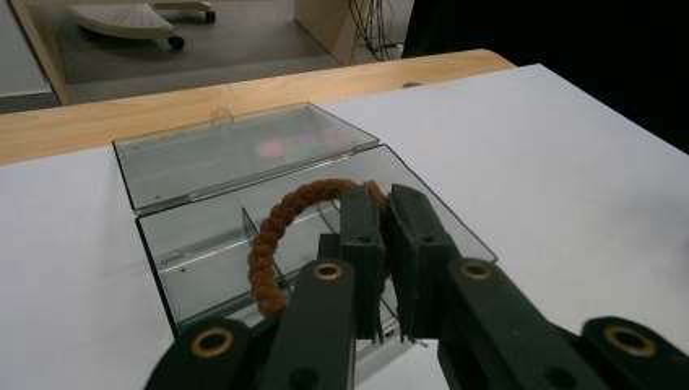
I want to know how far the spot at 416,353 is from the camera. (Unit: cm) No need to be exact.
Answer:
Around 22 centimeters.
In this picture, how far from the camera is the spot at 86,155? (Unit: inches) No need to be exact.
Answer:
Around 11 inches.
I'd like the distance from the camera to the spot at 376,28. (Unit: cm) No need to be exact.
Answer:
Around 164 centimeters.
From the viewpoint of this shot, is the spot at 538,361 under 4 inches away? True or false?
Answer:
True.
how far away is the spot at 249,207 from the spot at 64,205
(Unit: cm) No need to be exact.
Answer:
Around 13 centimeters.
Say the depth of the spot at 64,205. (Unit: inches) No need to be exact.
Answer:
Around 10 inches.
